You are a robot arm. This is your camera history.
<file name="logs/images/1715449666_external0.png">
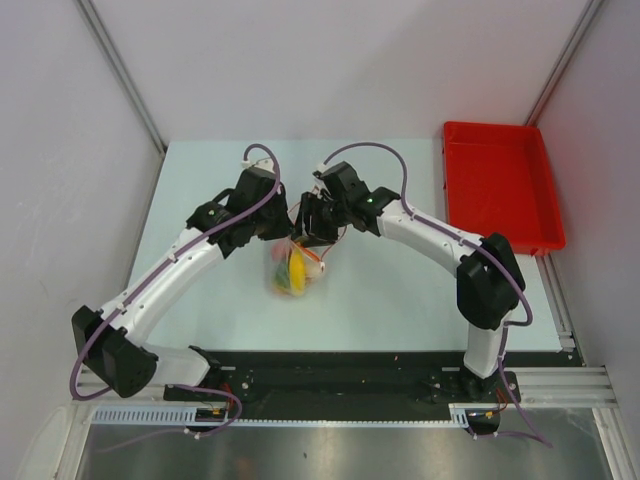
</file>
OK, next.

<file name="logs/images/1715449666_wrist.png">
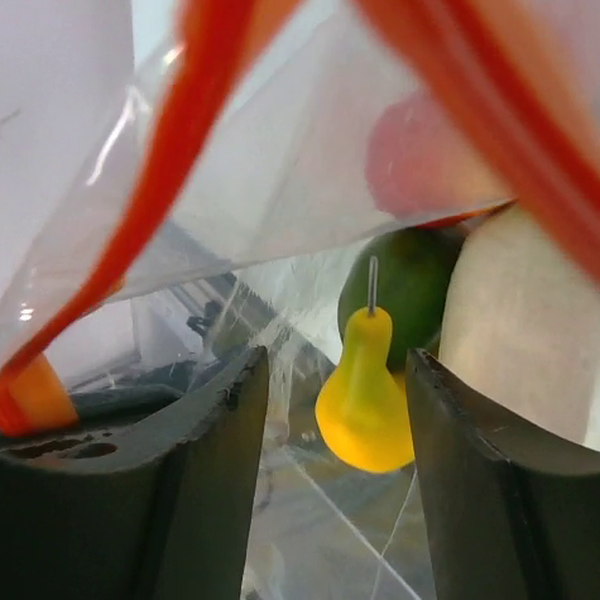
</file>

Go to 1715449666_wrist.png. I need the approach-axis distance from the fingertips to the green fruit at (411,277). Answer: Around 2.6 in.
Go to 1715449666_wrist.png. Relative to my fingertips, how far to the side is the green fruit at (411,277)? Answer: Right 1.4 in.
